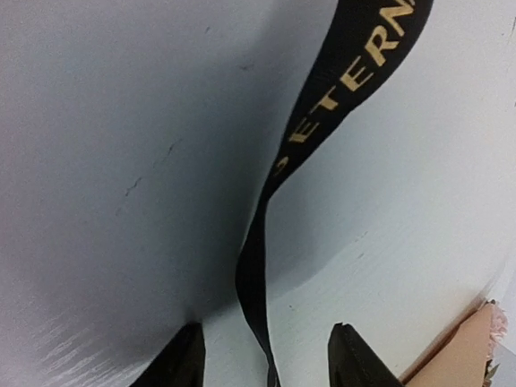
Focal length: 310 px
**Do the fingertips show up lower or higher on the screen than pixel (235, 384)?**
higher

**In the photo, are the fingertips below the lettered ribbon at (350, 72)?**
yes

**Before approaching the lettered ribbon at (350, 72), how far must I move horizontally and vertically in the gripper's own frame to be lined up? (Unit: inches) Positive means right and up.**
[+0.9, +3.2]

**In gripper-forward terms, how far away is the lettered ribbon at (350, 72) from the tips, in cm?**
3.0

